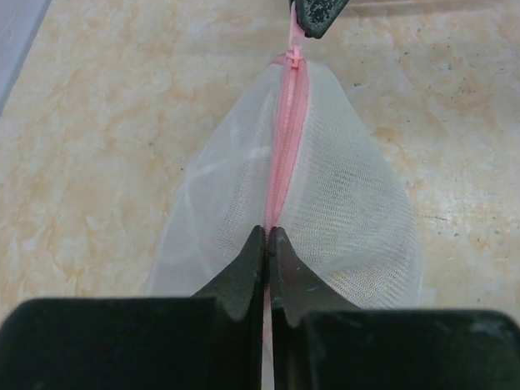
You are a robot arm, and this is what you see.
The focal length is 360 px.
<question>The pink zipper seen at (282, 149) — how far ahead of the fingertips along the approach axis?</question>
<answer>Depth-wise, along the approach, the pink zipper seen at (282, 149) lies in front of the fingers by 21 mm.</answer>
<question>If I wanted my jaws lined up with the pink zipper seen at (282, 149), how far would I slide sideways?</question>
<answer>Seen from the wrist camera, the pink zipper seen at (282, 149) is offset from the fingertips by 5 mm to the right.</answer>
